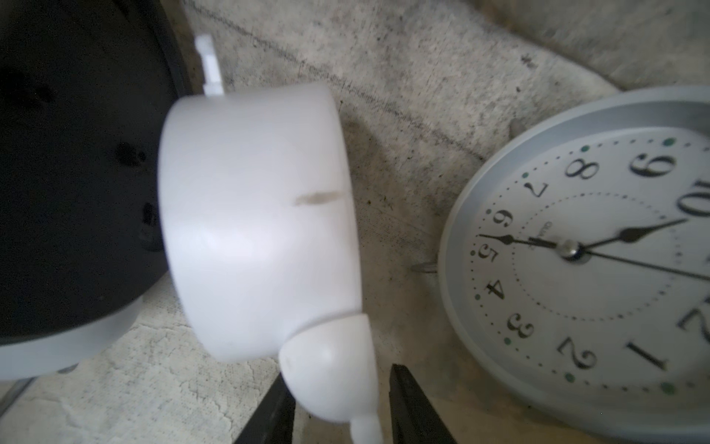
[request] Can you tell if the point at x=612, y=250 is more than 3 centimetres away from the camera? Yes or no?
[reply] Yes
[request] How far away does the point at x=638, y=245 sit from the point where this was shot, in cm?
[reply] The point at x=638, y=245 has a depth from the camera of 7.5 centimetres.
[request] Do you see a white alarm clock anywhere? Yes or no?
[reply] Yes
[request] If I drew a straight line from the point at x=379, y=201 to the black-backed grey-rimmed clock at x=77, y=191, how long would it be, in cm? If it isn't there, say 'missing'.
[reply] The straight-line distance between the point at x=379, y=201 and the black-backed grey-rimmed clock at x=77, y=191 is 11.9 centimetres.
